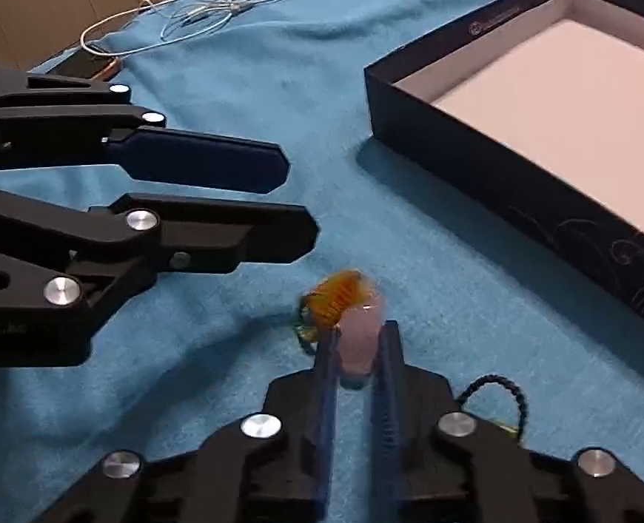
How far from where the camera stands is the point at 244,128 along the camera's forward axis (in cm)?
20.4

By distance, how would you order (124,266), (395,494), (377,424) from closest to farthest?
(395,494)
(124,266)
(377,424)

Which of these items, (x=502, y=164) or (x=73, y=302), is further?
(x=502, y=164)

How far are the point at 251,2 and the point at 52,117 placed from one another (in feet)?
0.756

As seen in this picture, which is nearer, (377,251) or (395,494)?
(395,494)

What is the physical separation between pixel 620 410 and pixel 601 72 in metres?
0.175

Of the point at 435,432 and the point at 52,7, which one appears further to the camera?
the point at 52,7

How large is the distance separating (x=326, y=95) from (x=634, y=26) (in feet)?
0.632

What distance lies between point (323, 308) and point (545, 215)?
2.92 inches

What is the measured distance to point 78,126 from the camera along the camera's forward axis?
0.420 ft

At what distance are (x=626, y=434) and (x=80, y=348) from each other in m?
0.137

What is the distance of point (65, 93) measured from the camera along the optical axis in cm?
13.3

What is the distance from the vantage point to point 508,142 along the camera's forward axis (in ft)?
0.558

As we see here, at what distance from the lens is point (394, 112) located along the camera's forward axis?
162 mm

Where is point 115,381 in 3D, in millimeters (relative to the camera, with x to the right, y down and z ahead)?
(-70, 41, 139)

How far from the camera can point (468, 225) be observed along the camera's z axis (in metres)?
0.151

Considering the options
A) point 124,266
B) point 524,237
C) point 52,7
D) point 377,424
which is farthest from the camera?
point 52,7

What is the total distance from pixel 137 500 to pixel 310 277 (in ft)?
0.317

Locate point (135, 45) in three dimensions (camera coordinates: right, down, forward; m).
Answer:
(-0.142, -0.157, 0.291)

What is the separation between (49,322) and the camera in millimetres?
73

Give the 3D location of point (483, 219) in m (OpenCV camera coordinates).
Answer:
(0.056, -0.014, 0.151)

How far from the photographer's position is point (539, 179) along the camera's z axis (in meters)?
0.122

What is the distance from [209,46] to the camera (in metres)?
0.266
